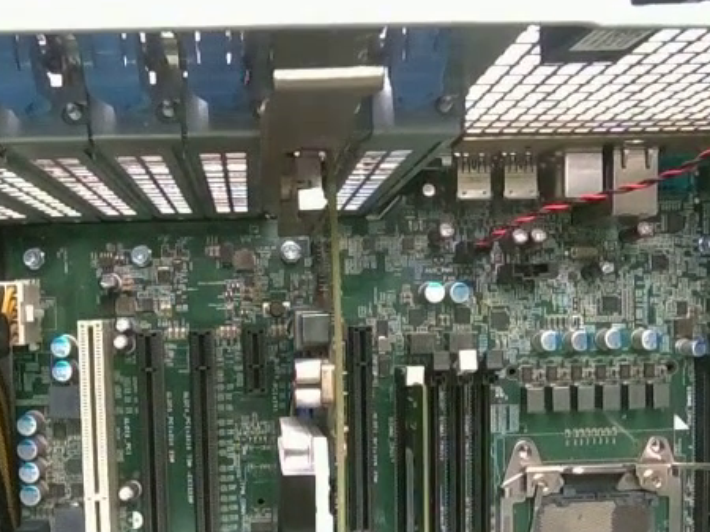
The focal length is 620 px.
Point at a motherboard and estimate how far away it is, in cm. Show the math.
Pixel: (524, 423)
Opposite edges: (17, 404), (701, 419)
Span in pixels = √((701 − 17)² + (419 − 404)²) = 684 px
Physical span ≈ 27.6 cm
Depth = focal length × physical span / span in pixels = 620 × 27.6 / 684 = 25.0 cm
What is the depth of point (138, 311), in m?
0.242
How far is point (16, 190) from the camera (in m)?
0.182
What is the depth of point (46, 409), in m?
0.242
